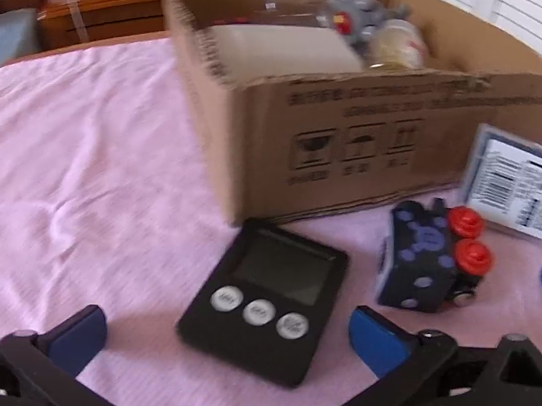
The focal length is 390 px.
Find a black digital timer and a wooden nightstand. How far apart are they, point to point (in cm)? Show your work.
Black digital timer: at (265, 295), depth ≈ 15.5 cm
Wooden nightstand: at (108, 1), depth ≈ 73.2 cm
Gap across the image ≈ 57.1 cm
Depth gap = 73.2 - 15.5 = 57.7 cm
Total distance = √(gap across the image² + depth gap²) = √(57.1² + 57.7²) = 81.2 cm
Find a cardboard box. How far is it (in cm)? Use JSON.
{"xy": [365, 138], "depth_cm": 16.5}
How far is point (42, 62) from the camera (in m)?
0.337
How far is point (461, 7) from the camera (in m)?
0.591
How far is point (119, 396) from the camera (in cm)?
13.2
